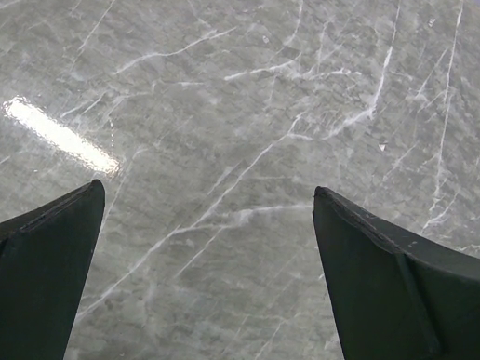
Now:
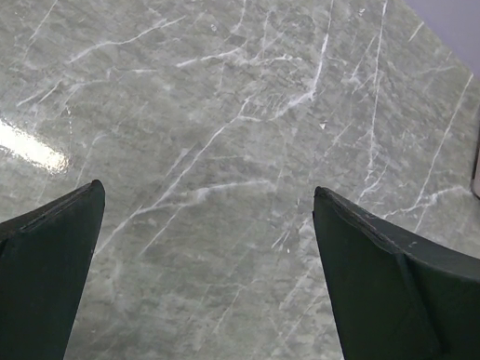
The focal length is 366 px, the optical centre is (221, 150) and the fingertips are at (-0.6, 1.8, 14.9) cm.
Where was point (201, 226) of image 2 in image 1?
[242, 250]
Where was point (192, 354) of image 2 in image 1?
out of view
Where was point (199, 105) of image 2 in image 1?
[246, 121]
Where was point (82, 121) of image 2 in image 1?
[124, 134]
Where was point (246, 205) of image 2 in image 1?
[293, 230]
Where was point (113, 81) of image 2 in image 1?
[158, 93]
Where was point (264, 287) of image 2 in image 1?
[308, 323]
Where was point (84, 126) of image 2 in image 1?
[125, 140]
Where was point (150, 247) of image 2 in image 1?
[186, 270]
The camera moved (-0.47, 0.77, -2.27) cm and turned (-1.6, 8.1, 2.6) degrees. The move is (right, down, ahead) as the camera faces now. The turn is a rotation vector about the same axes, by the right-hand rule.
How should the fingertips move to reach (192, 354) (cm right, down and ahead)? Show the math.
Match in image 1: out of view, so can't triangulate
Depth ≈ 33.0 cm
Right of the camera ≈ -2.7 cm
Down from the camera ≈ 18.7 cm
From the fingertips = (right, down, depth) - fingertips = (-2.7, 18.7, 33.0) - (-0.6, 1.8, 14.9) = (-2.1, 16.9, 18.1) cm
Between the fingers? no
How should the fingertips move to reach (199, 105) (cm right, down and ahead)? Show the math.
Match in image 1: (246, 121)
Lens distortion: small
Corrected for the turn = (246, 121) rotated by (1.6, -8.1, -2.6) degrees = (193, 111)
Shift in x = 193 - 199 = -6 px, too small to triangulate
Depth ≈ 37.3 cm
Right of the camera = (x - centre x) · depth / focal length = (199 - 221) · 37.3 / 366 = -2.2 cm
Down from the camera = (y - centre y) · depth / focal length = (105 - 150) · 37.3 / 366 = -4.6 cm
From the fingertips = (right, down, depth) - fingertips = (-2.2, -4.6, 37.3) - (-0.6, 1.8, 14.9) = (-1.6, -6.4, 22.4) cm
Between the fingers? no
